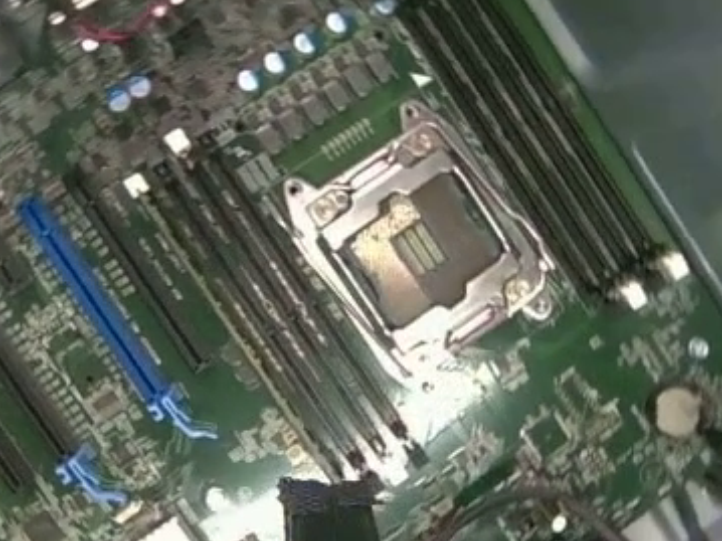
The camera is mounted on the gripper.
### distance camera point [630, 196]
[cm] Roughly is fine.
Roughly 33 centimetres from the viewpoint.

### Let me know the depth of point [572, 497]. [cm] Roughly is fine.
Somewhere near 32 centimetres.

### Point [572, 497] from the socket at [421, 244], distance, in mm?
It's about 112 millimetres.

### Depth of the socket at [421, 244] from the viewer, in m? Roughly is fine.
It's 0.32 metres away.

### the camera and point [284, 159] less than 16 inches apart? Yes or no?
Yes

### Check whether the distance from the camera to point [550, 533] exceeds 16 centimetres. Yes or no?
Yes

